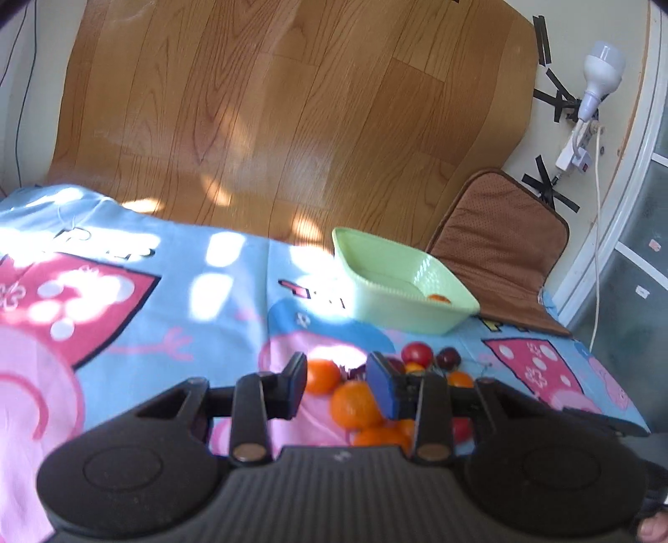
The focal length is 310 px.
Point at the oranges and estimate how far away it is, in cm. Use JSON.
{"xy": [354, 404], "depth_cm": 19.0}
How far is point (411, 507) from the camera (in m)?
0.04
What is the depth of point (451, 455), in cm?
5.9
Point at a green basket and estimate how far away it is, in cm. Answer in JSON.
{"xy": [422, 311], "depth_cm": 32.4}
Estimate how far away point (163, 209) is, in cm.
39.5
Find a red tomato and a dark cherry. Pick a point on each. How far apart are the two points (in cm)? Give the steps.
Red tomato: pixel (416, 353), depth: about 27.9 cm
Dark cherry: pixel (448, 357), depth: about 30.1 cm
Difference across the image: about 4.1 cm
Depth difference = 30.1 - 27.9 = 2.2 cm
Straight-line distance = sqrt(difference across the image^2 + depth difference^2) = sqrt(4.1^2 + 2.2^2) = 4.7 cm
